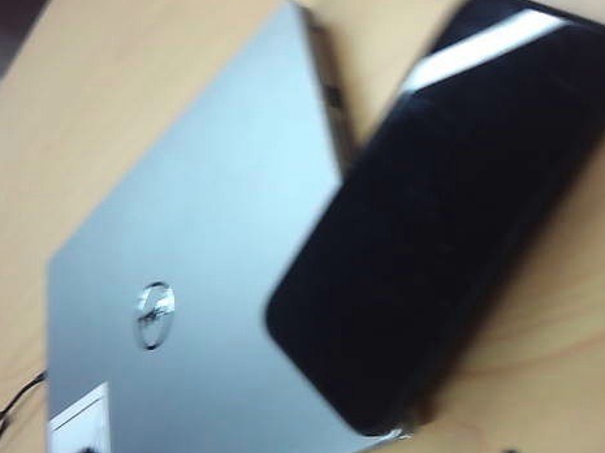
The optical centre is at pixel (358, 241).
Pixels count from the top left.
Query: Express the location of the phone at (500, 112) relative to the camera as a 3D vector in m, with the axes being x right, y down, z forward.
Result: (0.052, -0.047, 0.216)
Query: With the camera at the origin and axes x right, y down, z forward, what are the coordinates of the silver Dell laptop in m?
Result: (-0.103, 0.076, 0.326)
